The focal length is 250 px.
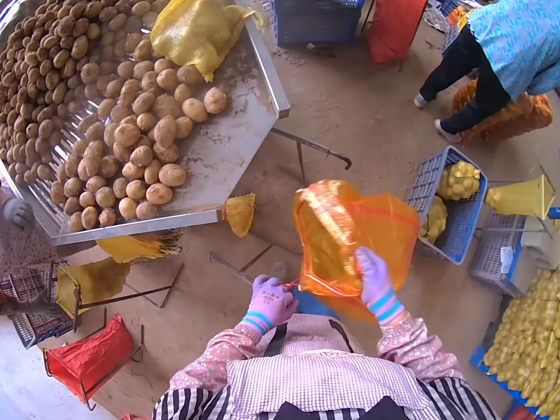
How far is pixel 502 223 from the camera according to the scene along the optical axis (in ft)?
3.54

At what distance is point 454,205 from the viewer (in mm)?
1188

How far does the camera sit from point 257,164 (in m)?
1.26

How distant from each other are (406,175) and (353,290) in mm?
1080

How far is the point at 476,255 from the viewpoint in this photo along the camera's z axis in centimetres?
123.3

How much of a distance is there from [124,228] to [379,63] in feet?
5.04

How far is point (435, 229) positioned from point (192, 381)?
118.1 centimetres

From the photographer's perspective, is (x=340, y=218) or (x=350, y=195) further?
(x=350, y=195)

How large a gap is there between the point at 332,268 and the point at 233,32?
66.4 cm

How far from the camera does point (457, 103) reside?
1.13 m

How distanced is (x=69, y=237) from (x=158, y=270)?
83.3cm

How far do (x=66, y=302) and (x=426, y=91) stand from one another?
2133 mm

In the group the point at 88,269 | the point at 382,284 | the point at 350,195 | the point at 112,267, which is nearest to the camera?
the point at 382,284

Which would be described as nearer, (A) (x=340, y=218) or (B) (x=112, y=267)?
(A) (x=340, y=218)

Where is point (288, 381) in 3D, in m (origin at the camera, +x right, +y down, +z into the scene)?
(0.011, 0.201, 0.235)

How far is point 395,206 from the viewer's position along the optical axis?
0.67 metres

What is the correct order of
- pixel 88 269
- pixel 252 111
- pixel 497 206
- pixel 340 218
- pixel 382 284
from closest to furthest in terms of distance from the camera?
pixel 382 284 < pixel 340 218 < pixel 252 111 < pixel 88 269 < pixel 497 206

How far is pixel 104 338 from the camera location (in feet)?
3.17

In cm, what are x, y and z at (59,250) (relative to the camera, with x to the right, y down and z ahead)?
(-92.1, 16.1, 69.8)

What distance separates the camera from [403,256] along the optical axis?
0.65 m

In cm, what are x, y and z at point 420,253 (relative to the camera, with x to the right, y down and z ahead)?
(81.5, 24.5, 123.7)

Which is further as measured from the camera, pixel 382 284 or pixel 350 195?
pixel 350 195

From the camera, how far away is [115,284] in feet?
2.89
